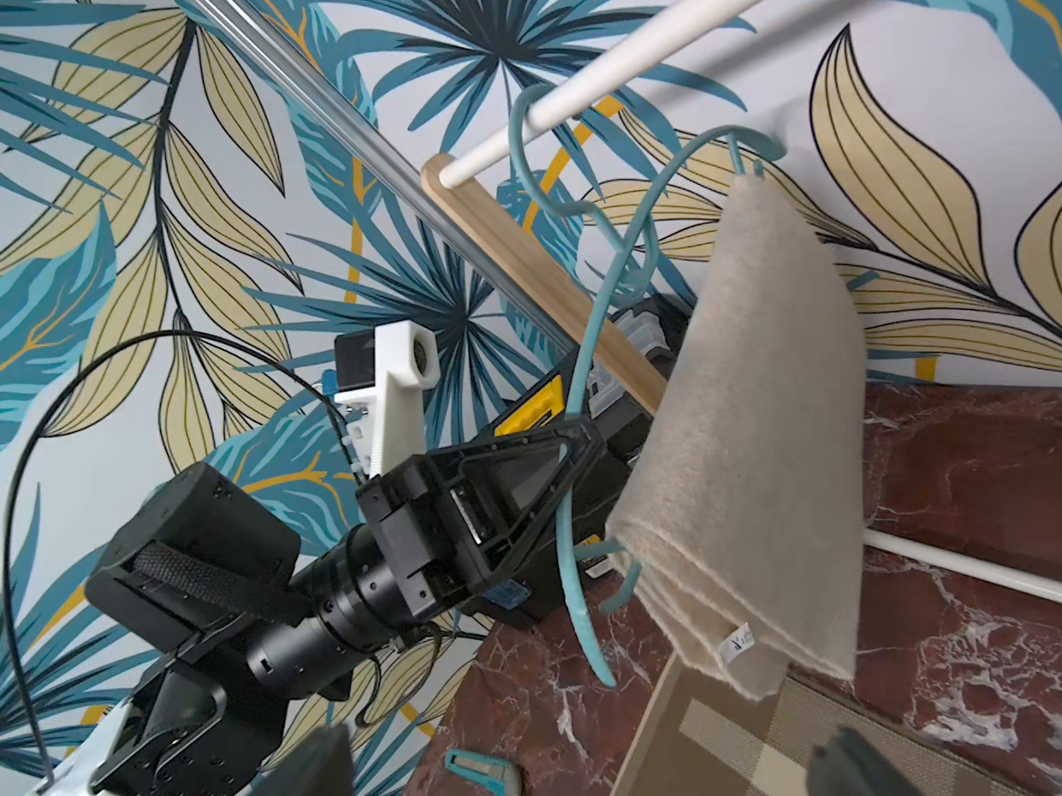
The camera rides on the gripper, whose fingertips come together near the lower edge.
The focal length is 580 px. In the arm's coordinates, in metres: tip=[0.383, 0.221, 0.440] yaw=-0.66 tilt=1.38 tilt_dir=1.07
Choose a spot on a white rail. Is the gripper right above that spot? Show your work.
White rail: at (659, 48)
Going straight down, the gripper lands: below the picture
Offset right in the picture ~ 0.060 m
Offset up in the picture ~ 0.202 m
Picture right, in the arm's axes = (cos(yaw), sin(yaw)) = (cos(-0.66), sin(-0.66)) = (0.790, -0.613)
Picture up, in the arm's axes = (-sin(yaw), cos(yaw)) = (0.613, 0.790)
Move = offset right * picture right + offset up * picture up = 0.060 * (0.790, -0.613) + 0.202 * (0.613, 0.790) = (0.171, 0.123) m
Target = tip + move = (0.383, 0.221) + (0.171, 0.123) = (0.554, 0.344) m
Distance to move = sqrt(0.171**2 + 0.123**2) = 0.211 m
Lined up (within 0.02 m)? 0.211 >= 0.02, so no
